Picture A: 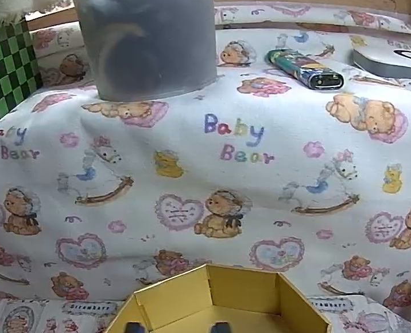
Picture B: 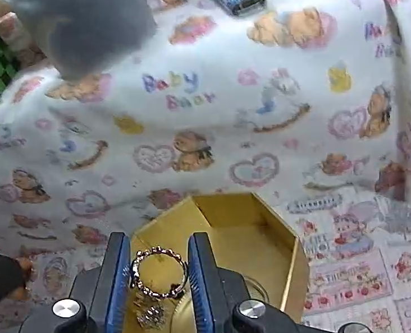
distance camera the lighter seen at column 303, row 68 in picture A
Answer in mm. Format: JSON {"result_mm": 201}
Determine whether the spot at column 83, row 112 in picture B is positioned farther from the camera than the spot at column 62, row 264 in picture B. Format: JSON {"result": false}
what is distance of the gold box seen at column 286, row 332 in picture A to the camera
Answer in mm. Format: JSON {"result_mm": 199}
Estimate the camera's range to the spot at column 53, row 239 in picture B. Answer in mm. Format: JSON {"result_mm": 297}
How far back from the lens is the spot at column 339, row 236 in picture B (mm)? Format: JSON {"result_mm": 230}
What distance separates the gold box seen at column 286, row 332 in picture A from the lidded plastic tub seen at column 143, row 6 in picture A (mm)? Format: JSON {"result_mm": 207}
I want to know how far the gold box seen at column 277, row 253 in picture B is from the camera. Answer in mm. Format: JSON {"result_mm": 226}
